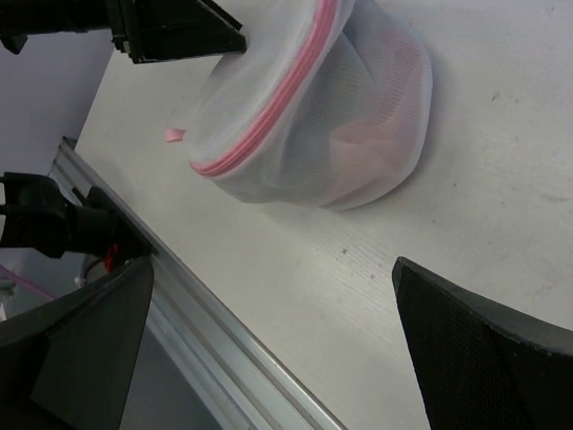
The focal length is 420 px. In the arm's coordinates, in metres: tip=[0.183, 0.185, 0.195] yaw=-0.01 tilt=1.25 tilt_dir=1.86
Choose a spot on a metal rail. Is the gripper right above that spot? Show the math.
Metal rail: pixel (234, 363)
Going straight down, the gripper lands at: (450, 277)
Offset right in the image ≈ -0.208 m
Offset up in the image ≈ -0.071 m
Image right, in the arm's axes = (cos(yaw), sin(yaw)) = (cos(-0.01), sin(-0.01)) = (1.000, -0.010)
Image up, in the arm's axes = (-sin(yaw), cos(yaw)) = (0.010, 1.000)
Move = offset right × image right + offset up × image up = -0.208 × (1.000, -0.010) + (-0.071) × (0.010, 1.000) = (-0.209, -0.069) m
Goal = tip + move = (0.183, 0.185) + (-0.209, -0.069) = (-0.026, 0.116) m
Length of the move = √((-0.209)² + (-0.069)²) = 0.220 m
Lined up (within 0.02 m)? 0.220 ≥ 0.02, so no
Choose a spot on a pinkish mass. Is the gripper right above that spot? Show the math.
Pinkish mass: pixel (355, 136)
Going straight down, the gripper lands at: (450, 277)
Offset right in the image ≈ -0.025 m
Offset up in the image ≈ 0.087 m
Image right, in the arm's axes = (cos(yaw), sin(yaw)) = (cos(-0.01), sin(-0.01)) = (1.000, -0.010)
Image up, in the arm's axes = (-sin(yaw), cos(yaw)) = (0.010, 1.000)
Move = offset right × image right + offset up × image up = -0.025 × (1.000, -0.010) + 0.087 × (0.010, 1.000) = (-0.024, 0.087) m
Goal = tip + move = (0.183, 0.185) + (-0.024, 0.087) = (0.159, 0.272) m
Length of the move = √((-0.024)² + 0.087²) = 0.090 m
Lined up (within 0.02 m)? 0.090 ≥ 0.02, so no
